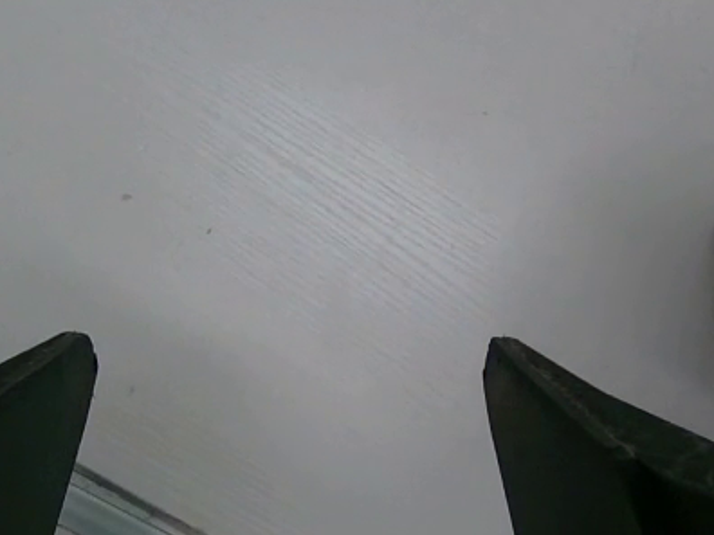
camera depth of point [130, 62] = 0.386 m
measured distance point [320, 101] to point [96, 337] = 0.183 m
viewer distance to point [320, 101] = 0.410 m
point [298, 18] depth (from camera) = 0.411 m
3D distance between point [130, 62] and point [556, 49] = 0.258 m
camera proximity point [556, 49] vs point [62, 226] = point [62, 226]
